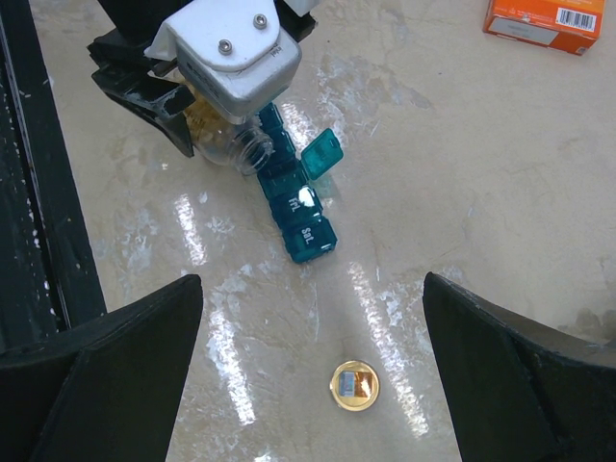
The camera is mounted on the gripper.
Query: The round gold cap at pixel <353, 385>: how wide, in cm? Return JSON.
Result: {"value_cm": 3.7}
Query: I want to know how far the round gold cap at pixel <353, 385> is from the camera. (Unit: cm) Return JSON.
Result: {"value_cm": 28.8}
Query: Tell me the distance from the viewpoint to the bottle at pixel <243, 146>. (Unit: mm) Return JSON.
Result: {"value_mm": 289}
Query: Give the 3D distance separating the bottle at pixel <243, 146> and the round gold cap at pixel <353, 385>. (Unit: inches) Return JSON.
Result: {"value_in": 7.9}
